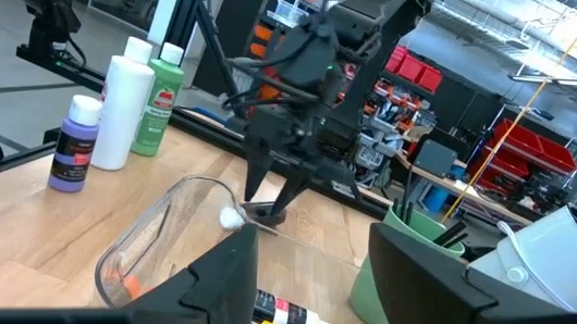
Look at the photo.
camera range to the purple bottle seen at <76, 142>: 14 in
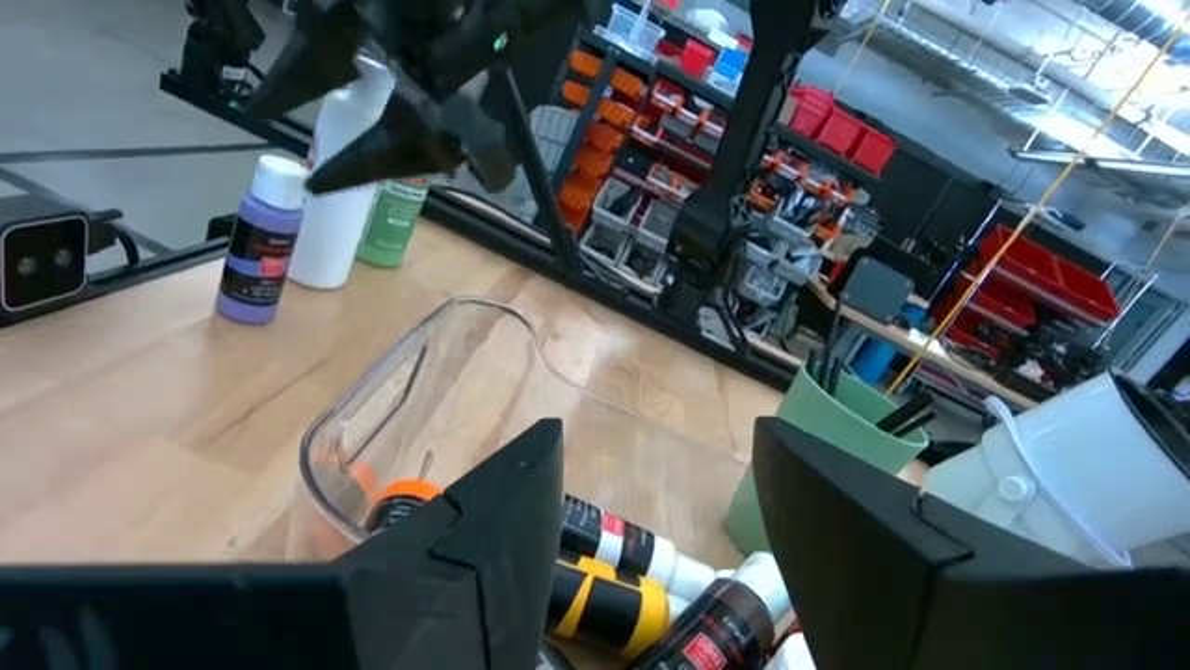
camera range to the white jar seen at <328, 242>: 17 in
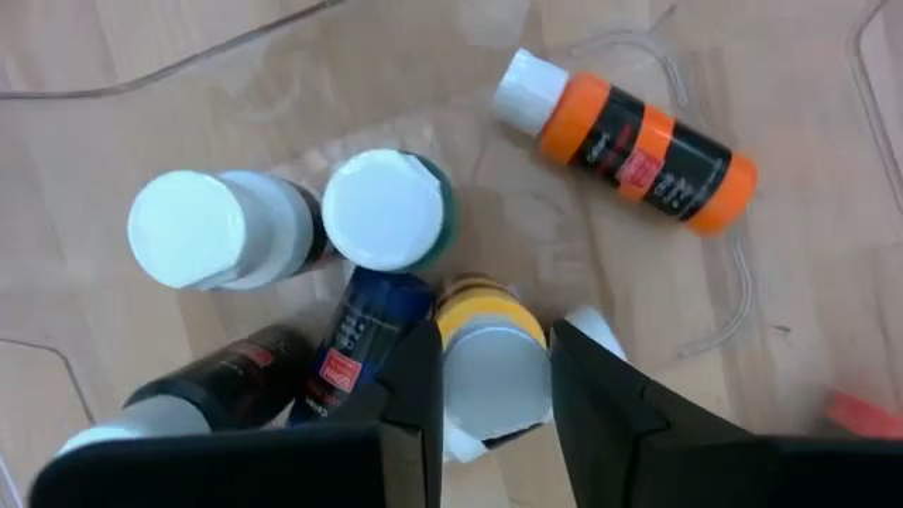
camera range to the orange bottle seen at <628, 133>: 6 in
